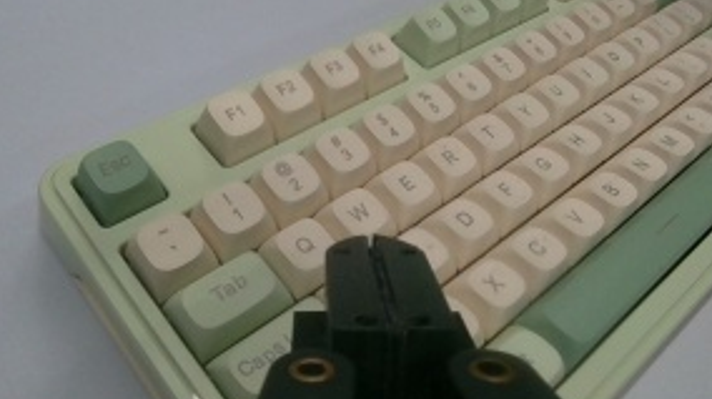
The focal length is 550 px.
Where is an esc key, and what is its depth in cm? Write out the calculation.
Position in the image: (116, 181)
Endpoints: (85, 204), (147, 162)
Apparent span = sqrt((147 - 85)**2 + (204 - 162)**2) = 75 px
Physical span ~ 2.0 cm
Distance = focal length * physical span / apparent span = 550 * 2.0 / 75 = 14.7 cm
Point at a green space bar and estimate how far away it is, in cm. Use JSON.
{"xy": [648, 244], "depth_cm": 15.5}
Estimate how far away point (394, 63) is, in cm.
18.2
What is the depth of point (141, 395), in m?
0.147
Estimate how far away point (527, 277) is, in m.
0.145
